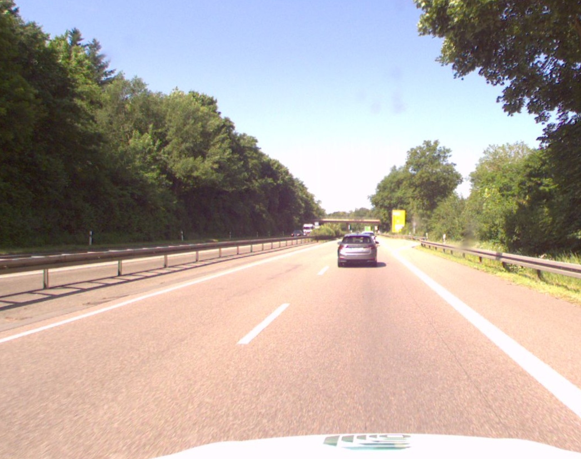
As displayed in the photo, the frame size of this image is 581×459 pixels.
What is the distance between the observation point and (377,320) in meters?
9.20

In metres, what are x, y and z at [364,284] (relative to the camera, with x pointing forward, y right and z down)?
(15.56, 2.24, 1.59)

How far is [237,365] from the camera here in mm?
6413

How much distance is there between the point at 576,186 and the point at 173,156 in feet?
192

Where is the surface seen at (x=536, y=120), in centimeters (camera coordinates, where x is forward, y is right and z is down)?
(2068, 1001, -435)

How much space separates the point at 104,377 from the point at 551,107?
16601 millimetres

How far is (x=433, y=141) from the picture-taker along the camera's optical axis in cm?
6795

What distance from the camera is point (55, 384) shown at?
5.92 m

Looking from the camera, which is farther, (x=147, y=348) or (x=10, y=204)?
(x=10, y=204)

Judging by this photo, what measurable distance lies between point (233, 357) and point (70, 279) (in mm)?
11537

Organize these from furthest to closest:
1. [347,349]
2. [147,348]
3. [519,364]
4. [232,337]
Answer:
[232,337] > [147,348] > [347,349] > [519,364]

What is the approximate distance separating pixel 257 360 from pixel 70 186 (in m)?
45.1

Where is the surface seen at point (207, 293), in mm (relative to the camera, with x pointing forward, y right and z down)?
(14139, -2001, 1618)

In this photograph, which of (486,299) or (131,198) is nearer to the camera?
(486,299)

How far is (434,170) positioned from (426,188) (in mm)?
2676

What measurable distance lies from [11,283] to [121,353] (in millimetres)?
9120

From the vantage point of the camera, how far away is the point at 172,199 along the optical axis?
222 ft

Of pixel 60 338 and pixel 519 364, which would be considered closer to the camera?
pixel 519 364

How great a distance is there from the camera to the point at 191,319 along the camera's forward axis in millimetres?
9907

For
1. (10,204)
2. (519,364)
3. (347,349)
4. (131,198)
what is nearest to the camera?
(519,364)

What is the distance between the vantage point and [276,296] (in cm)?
1315

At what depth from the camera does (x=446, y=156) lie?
67579mm

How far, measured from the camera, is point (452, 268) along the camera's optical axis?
21611 mm
